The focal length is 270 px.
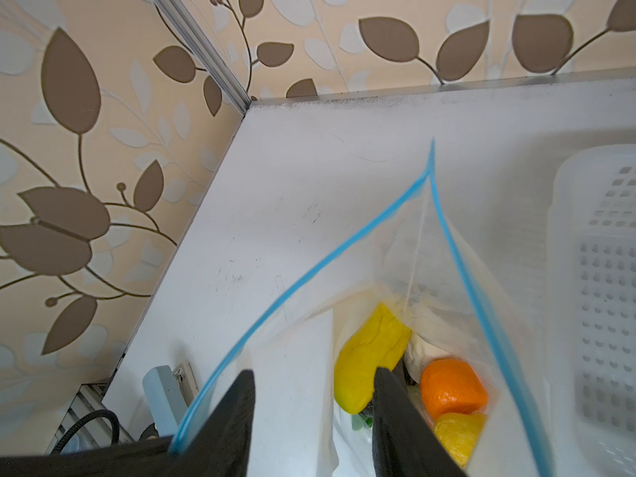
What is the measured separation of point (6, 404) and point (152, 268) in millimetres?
301

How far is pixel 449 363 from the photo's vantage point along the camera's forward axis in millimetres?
265

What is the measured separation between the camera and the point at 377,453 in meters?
0.09

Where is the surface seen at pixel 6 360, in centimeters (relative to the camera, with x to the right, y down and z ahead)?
(-53.1, 19.4, 45.3)

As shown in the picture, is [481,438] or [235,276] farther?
[235,276]

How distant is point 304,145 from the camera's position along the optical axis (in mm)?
568

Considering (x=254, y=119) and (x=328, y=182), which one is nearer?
(x=328, y=182)

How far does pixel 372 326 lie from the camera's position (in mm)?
274

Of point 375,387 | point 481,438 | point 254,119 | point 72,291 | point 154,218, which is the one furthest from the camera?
point 254,119

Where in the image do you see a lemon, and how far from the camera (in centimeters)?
(457, 433), 21.8 centimeters

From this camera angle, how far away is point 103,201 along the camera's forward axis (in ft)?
1.73

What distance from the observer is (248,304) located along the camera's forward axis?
0.47 metres

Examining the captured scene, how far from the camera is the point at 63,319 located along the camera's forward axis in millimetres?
508

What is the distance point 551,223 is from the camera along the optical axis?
0.25 metres

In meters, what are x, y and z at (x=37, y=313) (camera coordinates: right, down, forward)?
(-0.505, 0.126, 0.476)

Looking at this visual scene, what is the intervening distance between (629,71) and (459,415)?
505 millimetres

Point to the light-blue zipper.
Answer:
(294, 284)

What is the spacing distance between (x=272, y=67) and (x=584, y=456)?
0.73m

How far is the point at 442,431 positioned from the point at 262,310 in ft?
1.00
